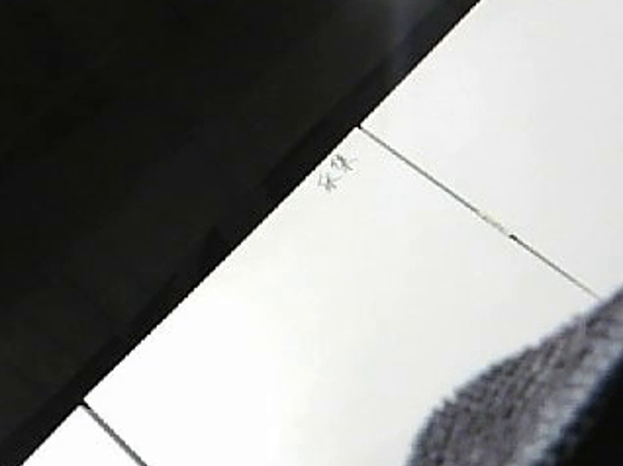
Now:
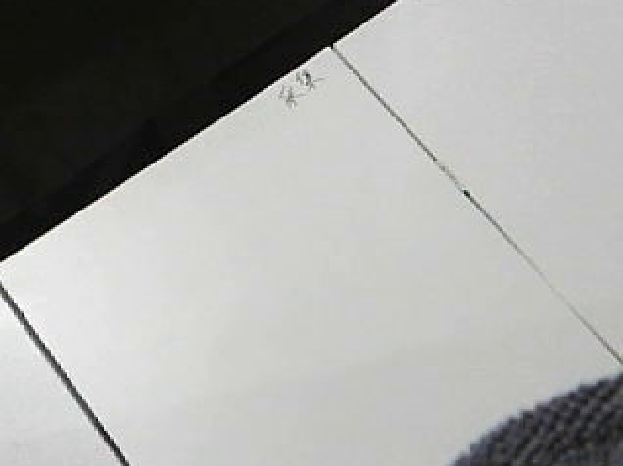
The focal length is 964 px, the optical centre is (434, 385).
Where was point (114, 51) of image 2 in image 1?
[166, 174]
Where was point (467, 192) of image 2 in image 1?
[513, 236]
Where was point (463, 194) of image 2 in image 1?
[510, 239]
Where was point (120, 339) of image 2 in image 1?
[210, 442]
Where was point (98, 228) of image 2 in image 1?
[173, 341]
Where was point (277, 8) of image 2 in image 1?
[308, 101]
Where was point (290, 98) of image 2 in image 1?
[329, 183]
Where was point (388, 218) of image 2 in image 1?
[442, 276]
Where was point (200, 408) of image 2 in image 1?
out of view
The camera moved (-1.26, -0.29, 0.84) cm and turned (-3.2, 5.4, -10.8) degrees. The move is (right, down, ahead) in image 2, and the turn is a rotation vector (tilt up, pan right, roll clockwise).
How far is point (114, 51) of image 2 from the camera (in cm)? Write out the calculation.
Match in image 1: (166, 174)
Lens distortion: small
Without the rotation = (166, 174) rotated by (3.2, -5.4, 10.8) degrees = (113, 52)
Shift in x = 113 − 114 = -1 px, too small to triangulate
Estimated depth ≈ 278.0 cm
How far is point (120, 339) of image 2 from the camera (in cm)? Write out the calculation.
Match in image 1: (210, 442)
Lens distortion: small
Without the rotation = (210, 442) rotated by (3.2, -5.4, 10.8) degrees = (111, 336)
Shift in x = 111 − 120 = -9 px, too small to triangulate
Estimated depth ≈ 87.7 cm
